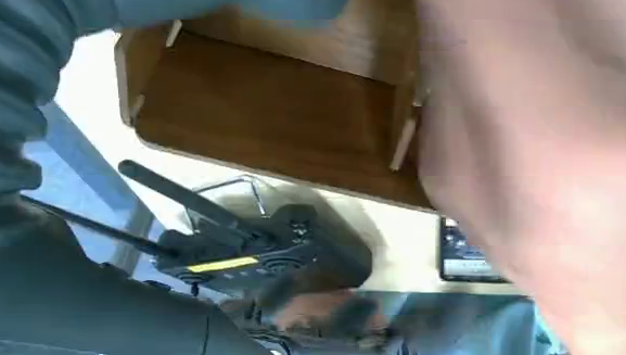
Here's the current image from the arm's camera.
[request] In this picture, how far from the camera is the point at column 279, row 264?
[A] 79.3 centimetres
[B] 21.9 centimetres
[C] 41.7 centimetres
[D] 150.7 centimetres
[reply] [C]
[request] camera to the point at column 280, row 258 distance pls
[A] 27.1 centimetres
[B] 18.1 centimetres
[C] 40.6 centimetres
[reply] [C]
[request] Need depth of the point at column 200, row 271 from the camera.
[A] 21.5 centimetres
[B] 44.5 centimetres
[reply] [B]
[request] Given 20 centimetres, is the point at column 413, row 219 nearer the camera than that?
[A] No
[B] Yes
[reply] [A]
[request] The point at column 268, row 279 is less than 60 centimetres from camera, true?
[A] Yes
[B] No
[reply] [A]
